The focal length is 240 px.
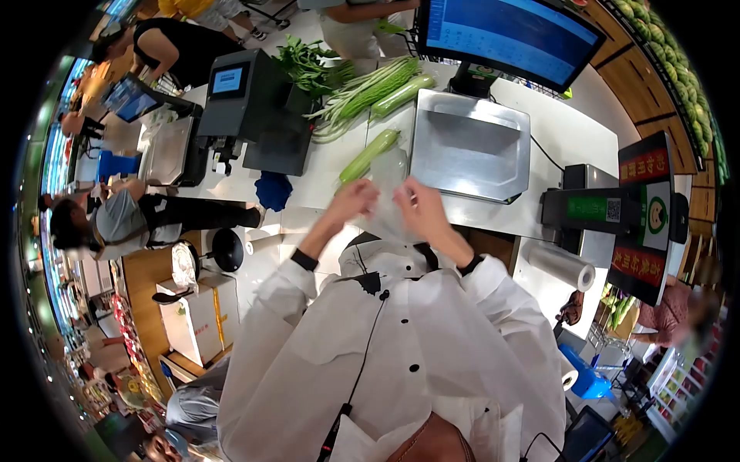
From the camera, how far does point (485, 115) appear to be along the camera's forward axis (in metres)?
0.592

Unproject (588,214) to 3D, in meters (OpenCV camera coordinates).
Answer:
(0.598, -0.066, 0.457)

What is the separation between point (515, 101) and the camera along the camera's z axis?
0.669 meters

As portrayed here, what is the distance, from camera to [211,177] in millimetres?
840

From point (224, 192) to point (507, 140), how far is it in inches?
41.32

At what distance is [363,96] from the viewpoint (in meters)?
0.670

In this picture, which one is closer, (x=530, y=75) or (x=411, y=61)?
(x=530, y=75)

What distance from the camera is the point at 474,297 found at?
0.396m

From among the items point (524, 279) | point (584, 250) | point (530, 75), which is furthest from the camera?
point (524, 279)

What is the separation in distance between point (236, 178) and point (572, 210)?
122.9cm

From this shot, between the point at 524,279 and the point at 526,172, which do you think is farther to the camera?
the point at 524,279

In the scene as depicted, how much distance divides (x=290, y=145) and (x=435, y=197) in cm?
55.7

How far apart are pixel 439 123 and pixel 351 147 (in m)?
0.311

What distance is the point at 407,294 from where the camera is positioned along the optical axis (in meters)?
0.430

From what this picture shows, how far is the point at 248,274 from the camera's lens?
5.529ft

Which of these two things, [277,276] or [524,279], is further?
[524,279]

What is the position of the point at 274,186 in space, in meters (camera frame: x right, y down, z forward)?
(-0.355, -0.181, 0.776)

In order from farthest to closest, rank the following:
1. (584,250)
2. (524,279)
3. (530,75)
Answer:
1. (524,279)
2. (584,250)
3. (530,75)

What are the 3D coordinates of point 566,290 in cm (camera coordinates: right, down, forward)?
(82.4, 22.8, 75.2)

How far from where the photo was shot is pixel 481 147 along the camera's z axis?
0.590 meters

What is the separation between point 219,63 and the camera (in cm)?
36.6

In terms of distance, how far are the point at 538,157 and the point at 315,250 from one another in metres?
0.831

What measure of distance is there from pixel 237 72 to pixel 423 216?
1.712 ft
